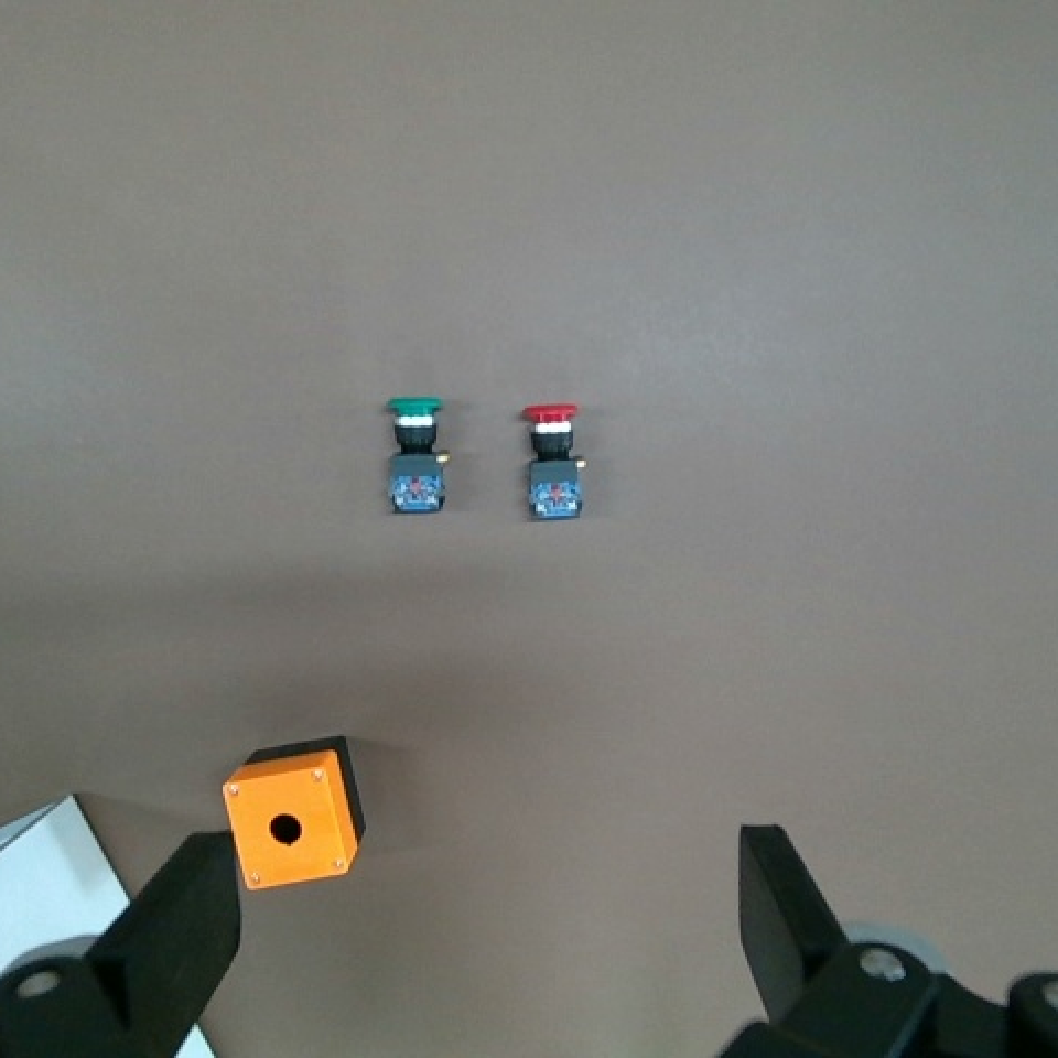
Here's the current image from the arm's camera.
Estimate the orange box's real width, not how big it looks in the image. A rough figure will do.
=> Around 86mm.
